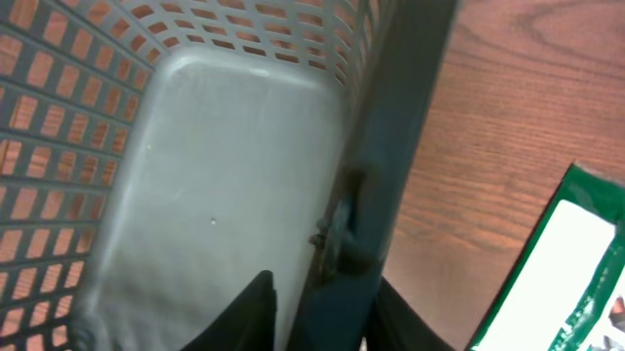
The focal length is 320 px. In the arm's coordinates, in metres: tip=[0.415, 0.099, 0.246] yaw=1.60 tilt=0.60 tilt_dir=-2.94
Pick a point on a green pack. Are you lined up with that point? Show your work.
Green pack: pixel (559, 308)
Spot straight below the gripper: (340, 238)
Error right in the image ≈ 0.215 m
Error up in the image ≈ -0.064 m
Image right, in the arm's axes = (cos(yaw), sin(yaw)) = (cos(1.60), sin(1.60)) = (-0.029, 1.000)
Image up, in the arm's axes = (-sin(yaw), cos(yaw)) = (-1.000, -0.029)
Move = error right · image right + error up · image up = 0.215 · (-0.029, 1.000) + (-0.064) · (-1.000, -0.029) = (0.058, 0.217) m
New position = tip + move = (0.415, 0.099) + (0.058, 0.217) = (0.473, 0.316) m
Distance to move = √(0.058² + 0.217²) = 0.225 m
Lined up (within 0.02 m)? 0.225 ≥ 0.02, so no
